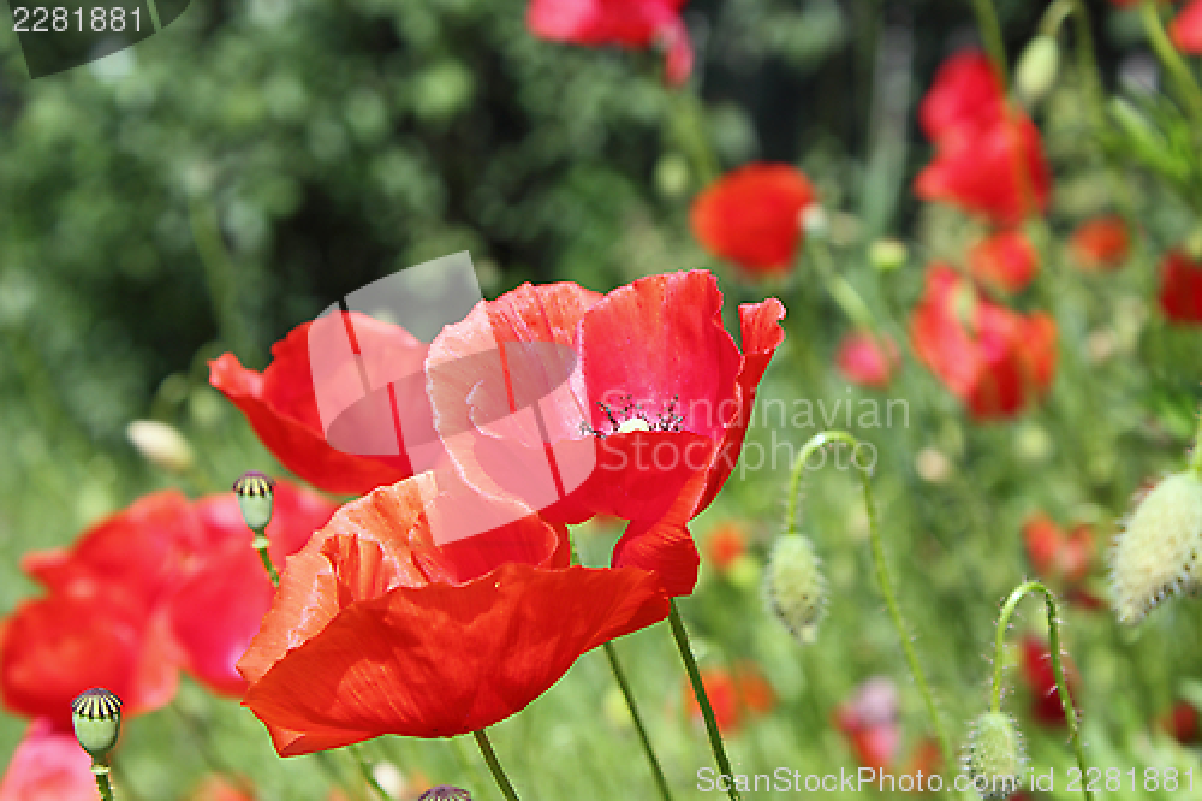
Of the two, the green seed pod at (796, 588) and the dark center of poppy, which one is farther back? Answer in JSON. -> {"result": "green seed pod"}
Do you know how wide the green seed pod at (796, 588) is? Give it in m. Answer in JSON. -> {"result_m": 0.012}
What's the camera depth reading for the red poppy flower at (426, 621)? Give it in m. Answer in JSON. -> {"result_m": 0.212}
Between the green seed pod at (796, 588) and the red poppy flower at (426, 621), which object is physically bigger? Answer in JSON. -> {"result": "red poppy flower"}
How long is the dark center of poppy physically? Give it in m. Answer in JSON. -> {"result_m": 0.018}
